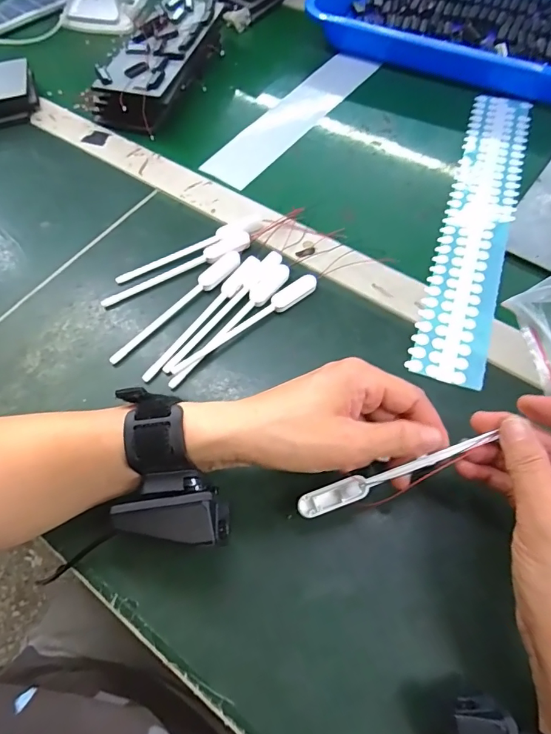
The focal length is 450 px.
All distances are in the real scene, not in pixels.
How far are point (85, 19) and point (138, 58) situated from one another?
0.221m

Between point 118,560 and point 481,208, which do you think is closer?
point 118,560

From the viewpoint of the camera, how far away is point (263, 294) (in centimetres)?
39.0

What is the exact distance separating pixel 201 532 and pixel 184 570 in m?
0.063

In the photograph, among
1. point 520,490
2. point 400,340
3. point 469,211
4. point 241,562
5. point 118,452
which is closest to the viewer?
point 520,490

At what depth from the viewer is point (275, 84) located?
22.18 inches

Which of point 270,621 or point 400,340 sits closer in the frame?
point 270,621

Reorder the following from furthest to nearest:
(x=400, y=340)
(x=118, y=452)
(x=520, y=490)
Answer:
(x=400, y=340)
(x=118, y=452)
(x=520, y=490)

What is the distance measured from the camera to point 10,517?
275 mm

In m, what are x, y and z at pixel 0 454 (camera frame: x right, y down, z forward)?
(-0.162, 0.052, 0.267)

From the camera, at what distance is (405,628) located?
27.6 centimetres

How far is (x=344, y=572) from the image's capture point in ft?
0.965

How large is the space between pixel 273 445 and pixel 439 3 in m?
0.653

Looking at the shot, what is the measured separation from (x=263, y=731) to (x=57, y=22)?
0.846 metres

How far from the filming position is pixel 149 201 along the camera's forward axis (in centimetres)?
46.5

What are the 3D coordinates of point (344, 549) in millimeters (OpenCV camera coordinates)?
(46, 121, 301)

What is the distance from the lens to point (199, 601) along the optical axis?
289 mm

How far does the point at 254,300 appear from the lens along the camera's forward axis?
38.9cm

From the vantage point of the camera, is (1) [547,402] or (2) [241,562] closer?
(1) [547,402]

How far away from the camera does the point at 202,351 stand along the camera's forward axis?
370 millimetres

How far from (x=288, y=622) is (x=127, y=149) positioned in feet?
1.614

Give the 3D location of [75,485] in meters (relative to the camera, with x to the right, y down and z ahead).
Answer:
(-0.121, 0.072, 0.273)

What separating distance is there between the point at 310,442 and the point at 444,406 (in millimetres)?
153
